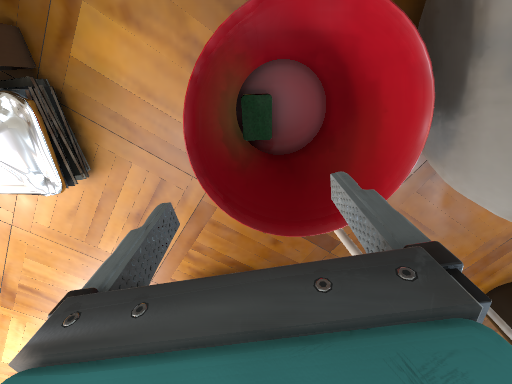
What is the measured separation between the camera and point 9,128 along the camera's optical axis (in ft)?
1.36

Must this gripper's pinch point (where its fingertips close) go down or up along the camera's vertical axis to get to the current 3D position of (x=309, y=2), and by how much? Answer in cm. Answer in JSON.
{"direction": "up", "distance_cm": 19.7}

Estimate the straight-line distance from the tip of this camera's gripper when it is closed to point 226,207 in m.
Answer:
0.15

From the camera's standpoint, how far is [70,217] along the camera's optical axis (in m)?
0.62

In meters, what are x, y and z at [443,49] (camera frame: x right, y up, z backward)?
(0.237, 0.180, -0.273)

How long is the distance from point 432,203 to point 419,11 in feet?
1.51

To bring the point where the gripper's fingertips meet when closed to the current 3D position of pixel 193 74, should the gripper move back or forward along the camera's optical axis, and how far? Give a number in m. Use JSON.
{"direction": "forward", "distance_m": 0.066}

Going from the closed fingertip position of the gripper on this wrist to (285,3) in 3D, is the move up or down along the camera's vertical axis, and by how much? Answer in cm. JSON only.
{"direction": "up", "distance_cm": 19.2}

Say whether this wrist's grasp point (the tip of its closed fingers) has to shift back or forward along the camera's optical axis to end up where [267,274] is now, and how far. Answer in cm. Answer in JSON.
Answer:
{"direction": "back", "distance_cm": 9.0}

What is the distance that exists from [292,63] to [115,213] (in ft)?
1.98

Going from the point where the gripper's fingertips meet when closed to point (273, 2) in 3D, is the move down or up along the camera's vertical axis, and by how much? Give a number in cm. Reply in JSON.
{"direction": "up", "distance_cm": 18.7}

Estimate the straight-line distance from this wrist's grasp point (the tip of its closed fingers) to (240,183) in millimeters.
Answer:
215

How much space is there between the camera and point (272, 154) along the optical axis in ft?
1.76

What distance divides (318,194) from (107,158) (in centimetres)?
51.8

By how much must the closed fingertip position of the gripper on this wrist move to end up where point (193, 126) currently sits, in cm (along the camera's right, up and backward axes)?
(-7.2, 8.5, -10.8)

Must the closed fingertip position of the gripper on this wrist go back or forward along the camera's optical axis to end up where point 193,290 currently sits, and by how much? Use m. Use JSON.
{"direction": "back", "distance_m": 0.090}

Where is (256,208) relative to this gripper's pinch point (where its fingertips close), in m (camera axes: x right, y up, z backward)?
(0.004, -0.020, -0.187)

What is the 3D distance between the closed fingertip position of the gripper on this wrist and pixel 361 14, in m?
0.23

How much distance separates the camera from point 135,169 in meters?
0.56

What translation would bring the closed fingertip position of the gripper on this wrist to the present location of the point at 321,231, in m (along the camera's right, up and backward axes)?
(0.097, -0.051, -0.158)
